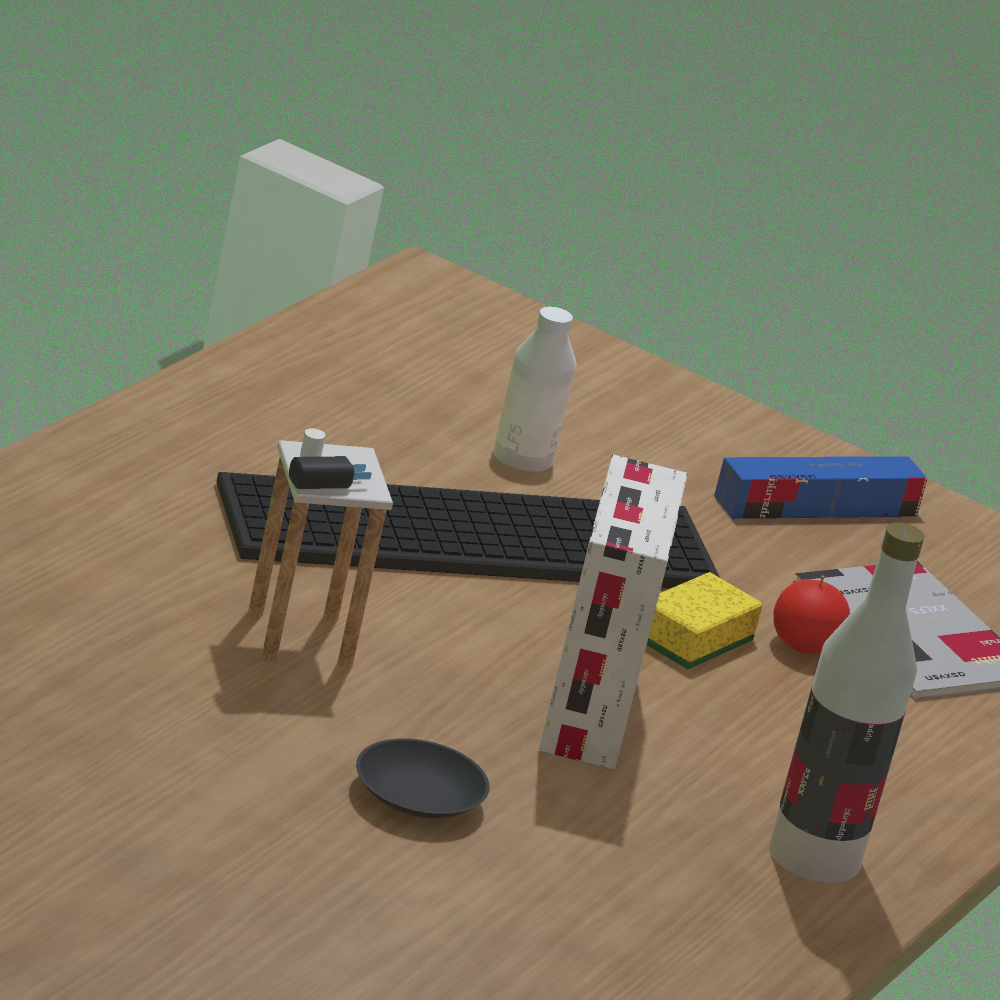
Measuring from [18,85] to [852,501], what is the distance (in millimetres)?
2651

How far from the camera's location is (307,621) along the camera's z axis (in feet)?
12.22

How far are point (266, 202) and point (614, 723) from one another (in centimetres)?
199.1

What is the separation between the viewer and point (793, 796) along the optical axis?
3.51m

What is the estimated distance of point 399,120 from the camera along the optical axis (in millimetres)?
6625

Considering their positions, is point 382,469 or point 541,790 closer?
point 541,790

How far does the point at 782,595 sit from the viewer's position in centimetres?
383.8

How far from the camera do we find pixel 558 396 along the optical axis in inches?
158.03

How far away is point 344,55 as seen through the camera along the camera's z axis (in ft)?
22.31

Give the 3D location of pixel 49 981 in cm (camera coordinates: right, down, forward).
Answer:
(-32.4, 34.7, 319.8)

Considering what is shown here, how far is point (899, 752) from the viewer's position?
3.73m

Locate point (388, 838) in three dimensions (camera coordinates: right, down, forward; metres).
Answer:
(-0.087, 0.263, 3.456)

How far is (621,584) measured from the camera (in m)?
3.54

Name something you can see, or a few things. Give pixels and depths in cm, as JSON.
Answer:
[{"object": "bowl", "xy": [422, 777], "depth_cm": 353.7}, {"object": "sponge", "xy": [702, 620], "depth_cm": 378.5}]

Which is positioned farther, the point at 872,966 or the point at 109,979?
the point at 872,966

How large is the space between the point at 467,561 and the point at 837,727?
494 mm

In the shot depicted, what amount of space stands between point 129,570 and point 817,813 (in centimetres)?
63.8

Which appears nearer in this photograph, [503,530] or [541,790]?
[541,790]
